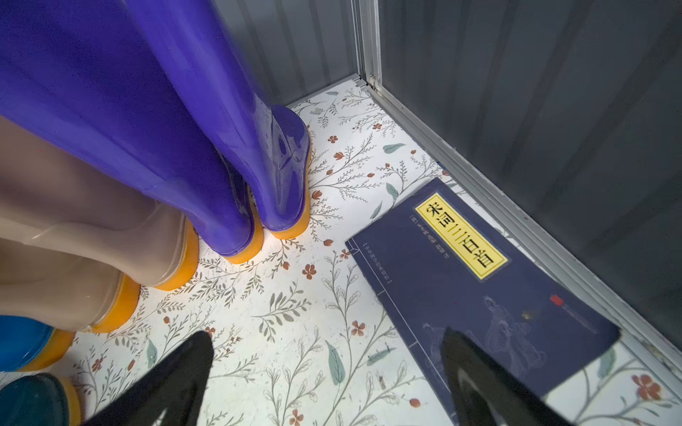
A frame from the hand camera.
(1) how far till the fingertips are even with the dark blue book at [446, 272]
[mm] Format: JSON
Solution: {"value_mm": 120}
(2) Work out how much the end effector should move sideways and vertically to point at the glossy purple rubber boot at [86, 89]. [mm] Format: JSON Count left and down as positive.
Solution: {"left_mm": 133, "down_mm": -84}
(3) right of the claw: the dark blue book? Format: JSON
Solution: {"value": true}
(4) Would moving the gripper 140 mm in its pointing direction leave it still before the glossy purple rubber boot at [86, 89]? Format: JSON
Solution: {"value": false}
